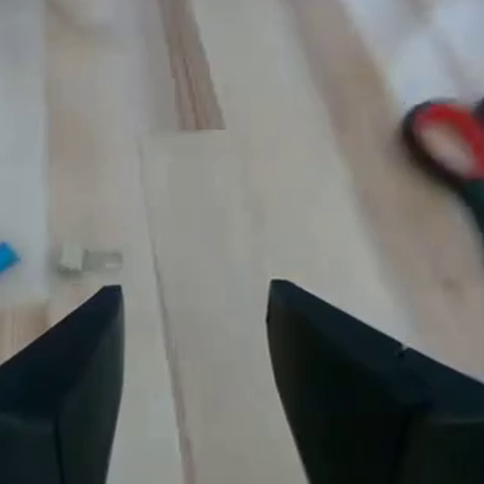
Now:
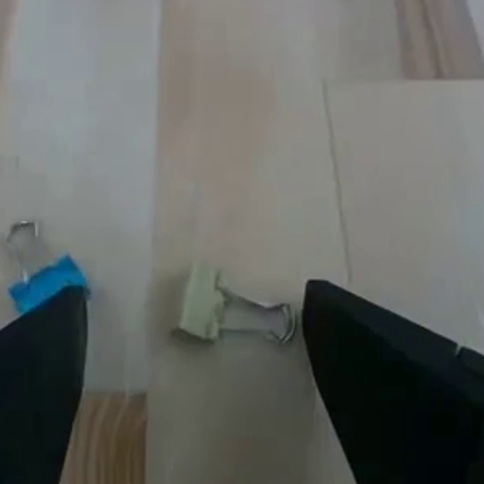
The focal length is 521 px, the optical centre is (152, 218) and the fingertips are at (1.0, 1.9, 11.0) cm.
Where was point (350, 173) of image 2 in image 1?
[151, 186]
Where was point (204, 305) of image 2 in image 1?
[74, 256]
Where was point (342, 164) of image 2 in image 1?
[146, 181]
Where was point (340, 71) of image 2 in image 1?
[144, 126]
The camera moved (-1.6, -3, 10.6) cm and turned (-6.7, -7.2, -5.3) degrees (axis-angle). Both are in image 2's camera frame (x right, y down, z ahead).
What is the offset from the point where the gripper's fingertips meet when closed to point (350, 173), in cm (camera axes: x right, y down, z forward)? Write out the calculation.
In image 1: (151, 186)
Lens distortion: small
Corrected for the turn = (151, 186) rotated by (6.7, 7.2, 5.3) degrees = (223, 127)
Parallax in x = 223 - 350 = -127 px
Pixels from centre = 223 - 152 = 71 px
Depth = (focal length * move right - pixels from centre * move ahead) / parallax = (521 * (-1.6) - 71 * 10.6) / (-127) = (-833.6 - 752.6) / (-127) = -1586.2 / (-127) = 12.5 cm
Right of the camera = (x - centre x) * depth / focal length = (350 - 152) * 12.5 / 521 = 4.8 cm
Down from the camera = (y - centre y) * depth / focal length = (173 - 218) * 12.5 / 521 = -1.1 cm
Offset = (right, down, depth) - fingertips = (4.8, -1.1, 12.5) - (1.0, 1.9, 11.0) = (3.8, -3.0, 1.5) cm
Between the fingers? no
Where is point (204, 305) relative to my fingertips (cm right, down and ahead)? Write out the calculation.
In image 1: (74, 256)
Lens distortion: small
Corrected for the turn = (74, 256) rotated by (6.7, 7.2, 5.3) degrees = (140, 191)
Parallax in y = 191 - 305 = -114 px
Pixels from centre = 191 - 218 = -27 px
Depth = (focal length * move down - pixels from centre * move ahead) / parallax = (521 * (-3) - (-27) * 10.6) / (-114) = (-1563 - (-286.2)) / (-114) = -1276.8 / (-114) = 11.2 cm
Right of the camera = (x - centre x) * depth / focal length = (204 - 152) * 11.2 / 521 = 1.1 cm
Down from the camera = (y - centre y) * depth / focal length = (305 - 218) * 11.2 / 521 = 1.9 cm
Offset = (right, down, depth) - fingertips = (1.1, 1.9, 11.2) - (1.0, 1.9, 11.0) = (0.1, 0.0, 0.2) cm
Between the fingers? yes
